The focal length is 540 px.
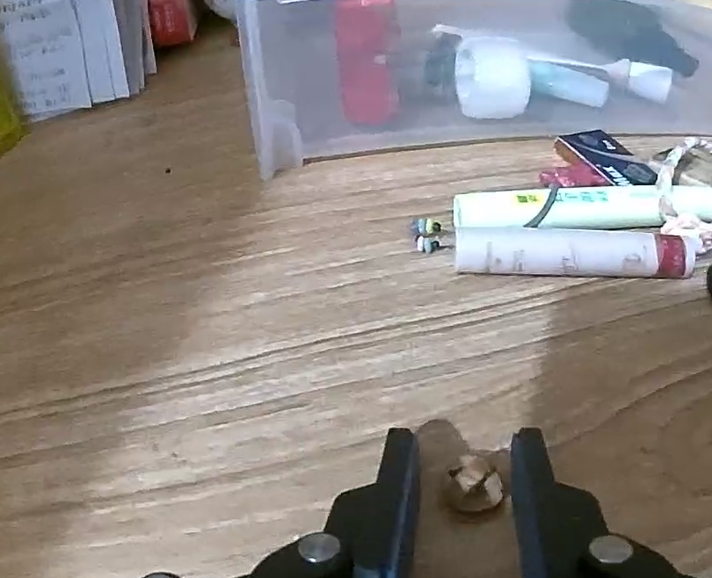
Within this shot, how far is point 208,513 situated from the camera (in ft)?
0.41

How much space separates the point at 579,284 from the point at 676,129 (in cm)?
13.7

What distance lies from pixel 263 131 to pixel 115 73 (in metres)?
0.14

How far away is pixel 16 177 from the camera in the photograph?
9.72 inches

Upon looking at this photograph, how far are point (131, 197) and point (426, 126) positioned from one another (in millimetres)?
131

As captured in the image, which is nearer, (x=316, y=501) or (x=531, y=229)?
(x=316, y=501)

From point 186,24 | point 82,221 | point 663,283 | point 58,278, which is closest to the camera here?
point 663,283

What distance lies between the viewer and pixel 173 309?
172 millimetres

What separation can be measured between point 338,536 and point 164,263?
133mm

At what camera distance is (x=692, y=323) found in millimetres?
151

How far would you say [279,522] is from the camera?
121 millimetres

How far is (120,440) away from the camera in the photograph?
139 mm

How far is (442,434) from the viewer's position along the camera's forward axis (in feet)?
0.44

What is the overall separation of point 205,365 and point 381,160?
0.382ft

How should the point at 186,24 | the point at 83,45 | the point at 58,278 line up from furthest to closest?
1. the point at 186,24
2. the point at 83,45
3. the point at 58,278

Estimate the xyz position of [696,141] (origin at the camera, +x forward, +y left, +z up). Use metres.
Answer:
(0.187, -0.139, 0.064)

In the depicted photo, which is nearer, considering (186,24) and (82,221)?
(82,221)

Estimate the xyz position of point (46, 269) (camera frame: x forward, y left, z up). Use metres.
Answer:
(0.193, 0.127, 0.009)

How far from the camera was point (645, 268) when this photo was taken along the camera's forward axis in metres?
0.16

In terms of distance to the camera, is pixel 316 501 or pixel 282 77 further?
pixel 282 77

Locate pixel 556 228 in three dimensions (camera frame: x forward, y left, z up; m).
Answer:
(0.168, -0.065, 0.020)

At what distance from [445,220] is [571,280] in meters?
0.05

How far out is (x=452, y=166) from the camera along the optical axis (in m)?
0.22
